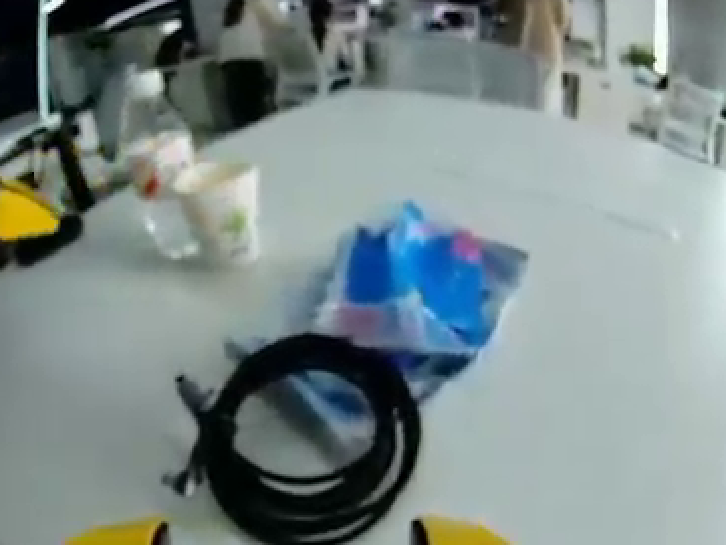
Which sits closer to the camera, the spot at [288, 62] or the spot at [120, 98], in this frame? the spot at [120, 98]
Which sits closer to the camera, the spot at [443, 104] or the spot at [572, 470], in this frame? the spot at [572, 470]
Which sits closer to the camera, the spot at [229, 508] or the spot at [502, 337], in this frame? the spot at [229, 508]
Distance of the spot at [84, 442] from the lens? 19.4 cm
